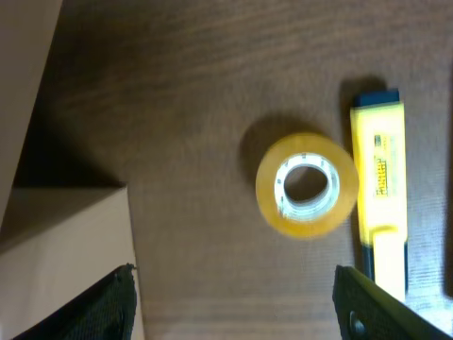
1. How wide does the tape roll measure?
Approximately 5 cm
2. Need depth of the tape roll from the camera.
Approximately 17 cm
